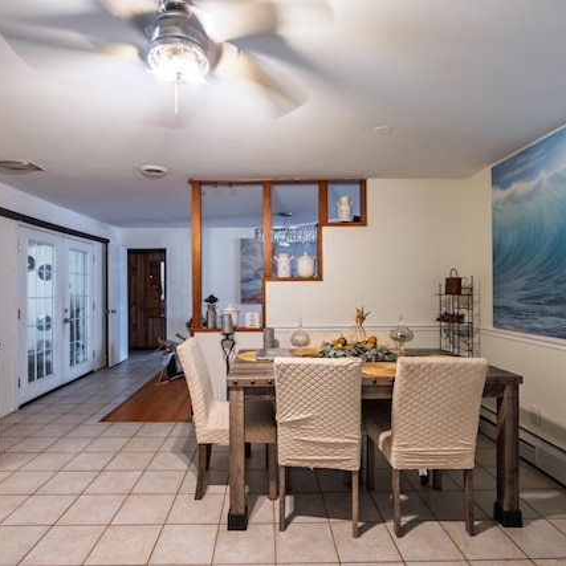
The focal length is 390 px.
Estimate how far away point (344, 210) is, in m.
3.930
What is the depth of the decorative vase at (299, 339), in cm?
303.9
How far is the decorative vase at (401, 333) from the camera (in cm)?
275.4
